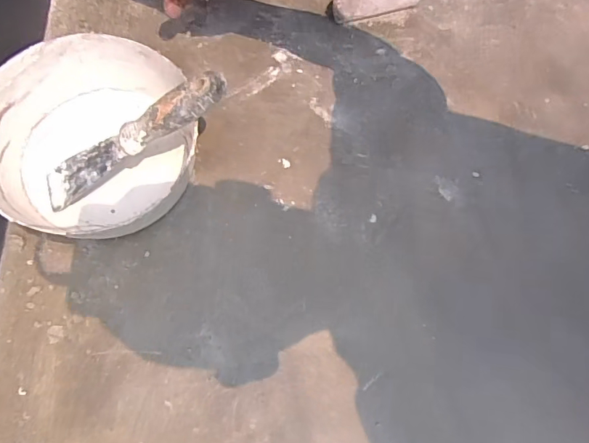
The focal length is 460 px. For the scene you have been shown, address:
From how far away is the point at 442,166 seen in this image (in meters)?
0.467

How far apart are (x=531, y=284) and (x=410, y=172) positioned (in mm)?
155

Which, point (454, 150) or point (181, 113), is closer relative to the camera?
point (181, 113)

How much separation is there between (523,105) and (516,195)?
0.356ft

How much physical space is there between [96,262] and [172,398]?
0.467ft

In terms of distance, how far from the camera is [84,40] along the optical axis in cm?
42.9

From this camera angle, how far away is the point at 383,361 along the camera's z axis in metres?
0.394

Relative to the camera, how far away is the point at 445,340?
1.316ft

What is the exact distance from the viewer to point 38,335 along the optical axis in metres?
0.393

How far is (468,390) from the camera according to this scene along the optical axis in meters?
0.383

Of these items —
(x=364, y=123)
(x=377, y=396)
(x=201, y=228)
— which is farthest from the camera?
(x=364, y=123)

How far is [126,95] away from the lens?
475 mm

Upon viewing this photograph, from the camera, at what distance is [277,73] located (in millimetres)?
501

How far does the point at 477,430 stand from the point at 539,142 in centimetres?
29.6

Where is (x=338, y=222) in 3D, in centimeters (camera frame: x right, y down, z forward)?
(4.3, 0.1, 44.3)

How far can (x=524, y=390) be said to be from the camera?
1.264ft

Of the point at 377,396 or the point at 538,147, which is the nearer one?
the point at 377,396

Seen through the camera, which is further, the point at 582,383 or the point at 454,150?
the point at 454,150

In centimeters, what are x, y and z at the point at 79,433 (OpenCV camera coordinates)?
(-17.3, 17.1, 36.5)

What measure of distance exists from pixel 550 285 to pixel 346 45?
0.329 meters

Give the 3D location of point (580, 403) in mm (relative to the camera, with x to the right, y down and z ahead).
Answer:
(246, 156, 387)

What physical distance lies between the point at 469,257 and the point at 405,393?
14.1 cm

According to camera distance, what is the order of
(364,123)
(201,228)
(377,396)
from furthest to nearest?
(364,123) → (201,228) → (377,396)
